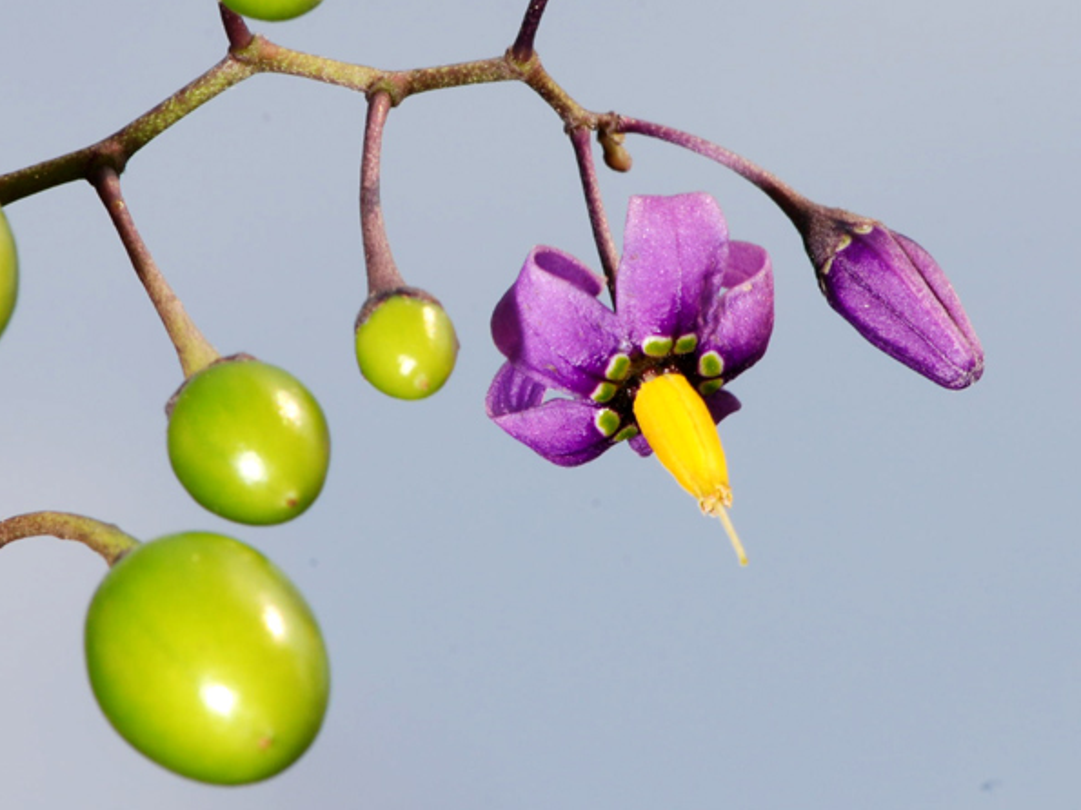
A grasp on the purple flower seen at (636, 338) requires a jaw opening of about 1.3 cm.
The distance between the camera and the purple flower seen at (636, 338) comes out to 10.1 cm.
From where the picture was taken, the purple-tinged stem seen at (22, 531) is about 8.6 cm away.
